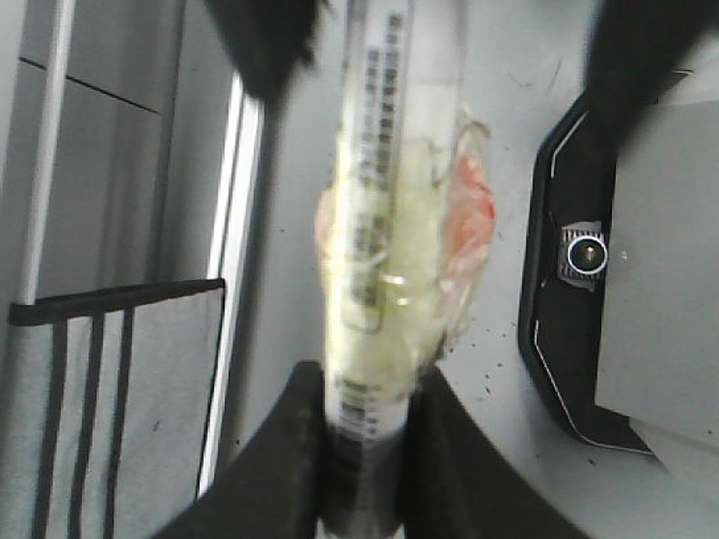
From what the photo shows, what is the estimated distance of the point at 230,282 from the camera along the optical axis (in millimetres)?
664

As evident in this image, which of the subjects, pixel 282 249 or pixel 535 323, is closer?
pixel 535 323

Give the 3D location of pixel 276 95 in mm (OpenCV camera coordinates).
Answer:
(-10, -22, 81)

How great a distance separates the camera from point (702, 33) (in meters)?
0.07

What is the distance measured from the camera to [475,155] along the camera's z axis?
0.10m

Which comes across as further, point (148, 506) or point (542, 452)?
point (542, 452)

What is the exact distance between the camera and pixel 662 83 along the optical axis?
0.07 m

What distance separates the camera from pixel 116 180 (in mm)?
895

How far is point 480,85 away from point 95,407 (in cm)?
78.0

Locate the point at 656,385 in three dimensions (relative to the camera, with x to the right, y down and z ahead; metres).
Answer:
(0.320, 0.124, 0.712)

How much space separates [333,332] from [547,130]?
974 millimetres

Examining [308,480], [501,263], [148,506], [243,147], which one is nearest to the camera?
[308,480]

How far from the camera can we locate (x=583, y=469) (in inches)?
39.66

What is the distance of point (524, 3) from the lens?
1005mm

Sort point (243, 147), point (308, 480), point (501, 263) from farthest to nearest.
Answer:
point (501, 263) > point (243, 147) > point (308, 480)

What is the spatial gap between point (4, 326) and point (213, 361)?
291 millimetres

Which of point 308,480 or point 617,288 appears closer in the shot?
point 308,480

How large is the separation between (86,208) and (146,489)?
1.391ft

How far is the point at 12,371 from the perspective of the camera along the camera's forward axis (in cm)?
37.2

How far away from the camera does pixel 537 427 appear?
1.02 meters

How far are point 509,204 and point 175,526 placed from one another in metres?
0.98

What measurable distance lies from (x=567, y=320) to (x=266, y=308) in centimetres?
47.6

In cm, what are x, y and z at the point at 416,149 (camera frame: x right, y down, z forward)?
(0.7, -1.5, 8.1)
